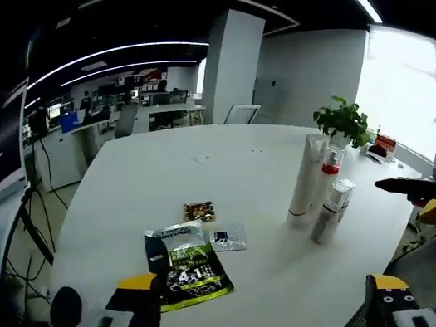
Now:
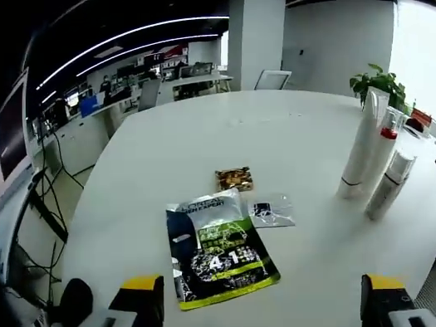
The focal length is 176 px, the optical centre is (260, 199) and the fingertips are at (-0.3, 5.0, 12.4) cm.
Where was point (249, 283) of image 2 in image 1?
[209, 292]
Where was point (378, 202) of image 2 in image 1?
[319, 228]
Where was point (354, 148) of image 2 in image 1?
[297, 185]
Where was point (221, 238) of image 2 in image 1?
[188, 258]
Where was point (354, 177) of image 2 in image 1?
[298, 208]
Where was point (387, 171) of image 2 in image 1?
[325, 202]
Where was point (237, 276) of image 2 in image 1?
[200, 287]
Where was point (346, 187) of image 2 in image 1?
[292, 217]
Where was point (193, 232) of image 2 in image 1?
[166, 253]
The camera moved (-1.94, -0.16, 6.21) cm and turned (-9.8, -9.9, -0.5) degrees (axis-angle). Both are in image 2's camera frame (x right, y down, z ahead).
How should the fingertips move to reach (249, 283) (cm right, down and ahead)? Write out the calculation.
Same point in image 1: (209, 292)
Lens distortion: too large to triangulate
Estimated depth ≈ 17.7 cm
Right of the camera ≈ -1.2 cm
Down from the camera ≈ 9.2 cm
Offset = (right, down, depth) - fingertips = (-1.2, 9.2, 17.7) - (-0.3, 5.0, 12.4) = (-0.9, 4.2, 5.3) cm
Between the fingers? no
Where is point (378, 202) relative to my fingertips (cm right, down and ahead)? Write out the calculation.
Same point in image 1: (319, 228)
Lens distortion: too large to triangulate
Estimated depth ≈ 22.3 cm
Right of the camera ≈ 17.7 cm
Down from the camera ≈ 0.5 cm
Offset = (right, down, depth) - fingertips = (17.7, 0.5, 22.3) - (-0.3, 5.0, 12.4) = (18.0, -4.5, 9.9) cm
Between the fingers? no
